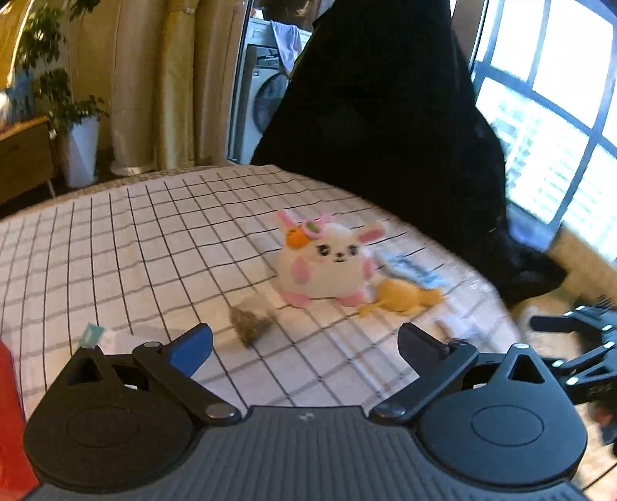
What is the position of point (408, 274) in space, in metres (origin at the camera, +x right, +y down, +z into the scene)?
(0.139, 0.024, 0.373)

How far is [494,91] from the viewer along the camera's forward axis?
1713mm

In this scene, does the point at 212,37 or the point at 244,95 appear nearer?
the point at 212,37

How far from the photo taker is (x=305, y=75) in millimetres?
653

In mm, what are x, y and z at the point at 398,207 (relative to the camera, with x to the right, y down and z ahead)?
(193, -104, 576)

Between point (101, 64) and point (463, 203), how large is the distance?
1877mm

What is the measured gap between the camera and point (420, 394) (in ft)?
0.204

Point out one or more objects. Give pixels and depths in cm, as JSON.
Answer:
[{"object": "checked tablecloth", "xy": [154, 239], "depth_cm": 37.3}, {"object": "yellow plush toy", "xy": [403, 295], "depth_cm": 33.7}]

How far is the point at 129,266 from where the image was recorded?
1.062 feet

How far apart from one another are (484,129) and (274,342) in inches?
29.92

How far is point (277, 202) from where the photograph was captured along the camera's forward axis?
1.669ft

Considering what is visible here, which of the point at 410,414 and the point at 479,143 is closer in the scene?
the point at 410,414

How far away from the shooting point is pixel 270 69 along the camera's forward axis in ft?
4.877

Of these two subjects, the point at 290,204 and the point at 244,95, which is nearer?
the point at 290,204

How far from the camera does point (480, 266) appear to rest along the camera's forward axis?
23.71 inches

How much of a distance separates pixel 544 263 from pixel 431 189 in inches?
15.30

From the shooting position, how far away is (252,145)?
67.94 inches

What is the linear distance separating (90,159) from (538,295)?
2.059m
